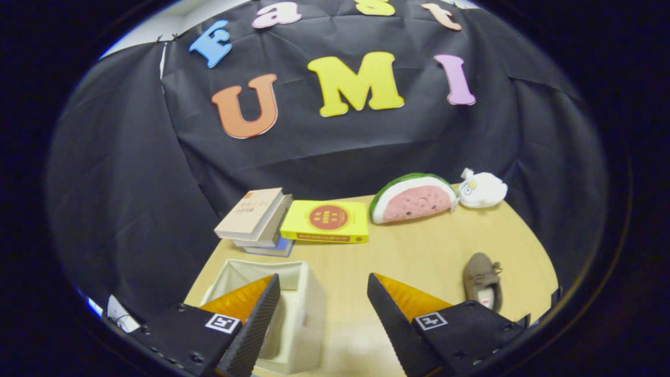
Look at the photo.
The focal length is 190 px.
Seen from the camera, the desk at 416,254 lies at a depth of 45.7 cm.
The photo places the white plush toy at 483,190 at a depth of 50.2 cm.
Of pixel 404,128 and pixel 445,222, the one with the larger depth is pixel 404,128.
